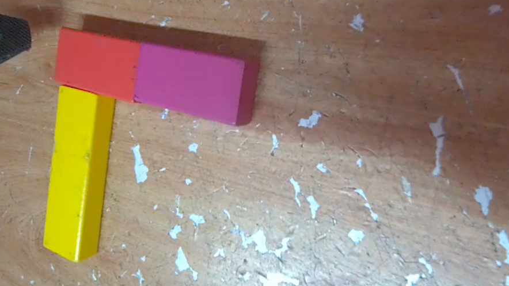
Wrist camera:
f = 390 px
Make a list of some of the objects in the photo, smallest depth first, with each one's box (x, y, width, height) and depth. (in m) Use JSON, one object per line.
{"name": "pink block", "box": [135, 43, 124, 82], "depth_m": 0.182}
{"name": "red block", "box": [55, 28, 86, 74], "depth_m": 0.214}
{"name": "yellow block", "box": [44, 86, 71, 176], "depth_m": 0.218}

